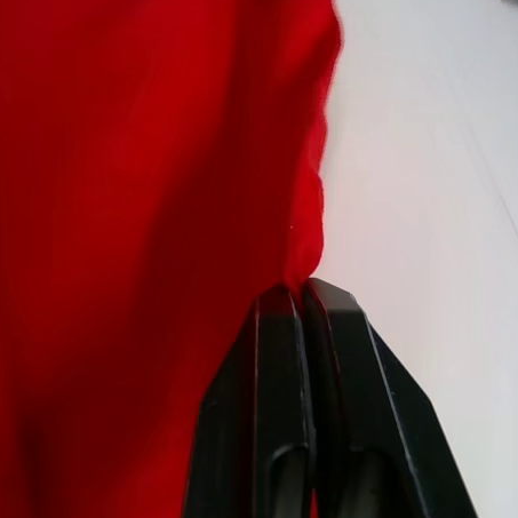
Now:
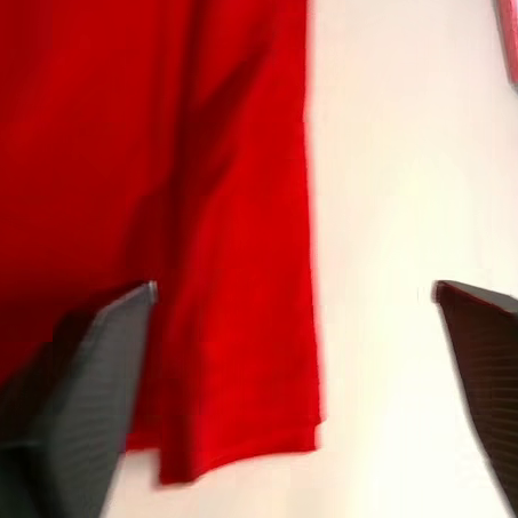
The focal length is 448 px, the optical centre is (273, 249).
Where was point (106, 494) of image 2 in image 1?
on the gripper
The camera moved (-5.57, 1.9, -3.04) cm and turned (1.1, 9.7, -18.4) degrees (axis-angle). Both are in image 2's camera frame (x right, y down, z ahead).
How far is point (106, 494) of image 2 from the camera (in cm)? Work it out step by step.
Same point in image 1: it moves with the camera, so can't triangulate
Depth by eye ≈ 7.4 cm
